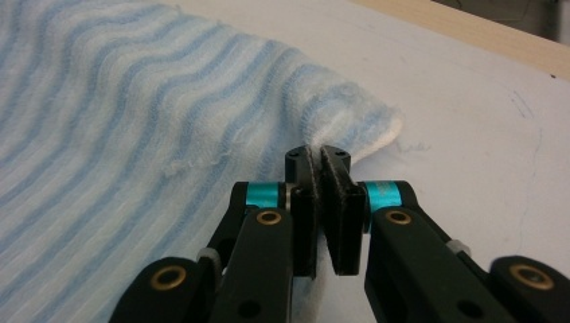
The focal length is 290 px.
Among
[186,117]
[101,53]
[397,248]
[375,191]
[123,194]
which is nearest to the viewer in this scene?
[397,248]

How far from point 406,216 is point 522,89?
0.530ft

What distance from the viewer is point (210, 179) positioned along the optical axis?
4.90 inches

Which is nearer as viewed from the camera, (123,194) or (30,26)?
(123,194)

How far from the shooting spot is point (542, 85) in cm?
17.6

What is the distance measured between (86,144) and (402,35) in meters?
0.199

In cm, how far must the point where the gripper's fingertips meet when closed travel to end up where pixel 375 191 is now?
3.4

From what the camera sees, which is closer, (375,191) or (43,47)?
(375,191)

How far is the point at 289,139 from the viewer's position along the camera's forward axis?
13.8 cm

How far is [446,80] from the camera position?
17.6cm

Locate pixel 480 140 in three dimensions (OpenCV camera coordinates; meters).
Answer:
(0.103, -0.011, 0.153)

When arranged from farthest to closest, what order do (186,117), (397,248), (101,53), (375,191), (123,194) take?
(101,53) > (186,117) > (123,194) > (375,191) > (397,248)

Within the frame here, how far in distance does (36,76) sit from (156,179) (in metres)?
0.112

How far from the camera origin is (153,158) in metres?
0.131

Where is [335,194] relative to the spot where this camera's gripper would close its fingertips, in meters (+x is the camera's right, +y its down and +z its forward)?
(0.006, 0.003, -0.029)

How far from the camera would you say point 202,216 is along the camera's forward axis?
0.112 metres

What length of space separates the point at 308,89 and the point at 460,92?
0.093 m

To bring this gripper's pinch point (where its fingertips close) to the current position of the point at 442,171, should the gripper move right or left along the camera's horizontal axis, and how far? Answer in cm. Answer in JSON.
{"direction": "right", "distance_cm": 6.9}

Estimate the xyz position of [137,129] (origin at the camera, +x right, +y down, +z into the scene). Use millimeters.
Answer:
(-71, -15, 142)

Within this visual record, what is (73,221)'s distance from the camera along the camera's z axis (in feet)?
0.411

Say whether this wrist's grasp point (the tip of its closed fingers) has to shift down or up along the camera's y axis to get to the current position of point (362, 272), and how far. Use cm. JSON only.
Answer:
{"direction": "down", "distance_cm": 3.3}

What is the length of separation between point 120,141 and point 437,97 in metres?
0.171

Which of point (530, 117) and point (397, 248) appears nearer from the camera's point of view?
point (397, 248)

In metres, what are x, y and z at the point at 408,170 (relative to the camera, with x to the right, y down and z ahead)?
(0.060, 0.004, 0.143)

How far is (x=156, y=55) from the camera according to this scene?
173mm

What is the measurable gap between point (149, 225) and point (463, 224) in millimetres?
131

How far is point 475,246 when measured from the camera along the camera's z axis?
0.124 m
